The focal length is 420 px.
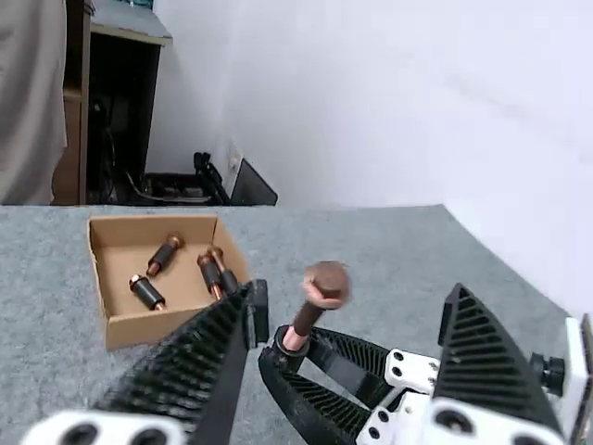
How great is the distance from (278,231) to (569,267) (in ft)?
1.447

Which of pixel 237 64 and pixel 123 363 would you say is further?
pixel 237 64

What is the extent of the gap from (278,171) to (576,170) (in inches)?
35.12

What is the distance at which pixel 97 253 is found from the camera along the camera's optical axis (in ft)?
1.604

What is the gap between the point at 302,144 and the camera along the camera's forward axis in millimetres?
1238

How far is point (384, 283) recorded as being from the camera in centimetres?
58.4

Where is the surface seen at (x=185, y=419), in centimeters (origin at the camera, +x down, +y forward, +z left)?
(3.8, 8.0, 1.9)

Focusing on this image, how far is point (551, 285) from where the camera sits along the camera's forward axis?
2.161ft

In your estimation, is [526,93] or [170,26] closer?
[526,93]

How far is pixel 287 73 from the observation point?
127.9 centimetres

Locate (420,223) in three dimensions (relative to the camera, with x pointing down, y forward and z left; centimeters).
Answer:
(1.0, 74.7, -24.0)

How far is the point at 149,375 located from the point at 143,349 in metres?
0.344

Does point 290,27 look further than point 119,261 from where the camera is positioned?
Yes

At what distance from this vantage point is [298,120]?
1248 millimetres

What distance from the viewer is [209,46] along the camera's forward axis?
5.156 ft

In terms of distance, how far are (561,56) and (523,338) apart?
16.26 inches

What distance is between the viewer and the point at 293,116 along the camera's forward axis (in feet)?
4.175

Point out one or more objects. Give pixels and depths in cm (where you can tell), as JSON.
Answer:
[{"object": "bolt", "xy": [316, 294]}, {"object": "box", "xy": [120, 325], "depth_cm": 38.0}]
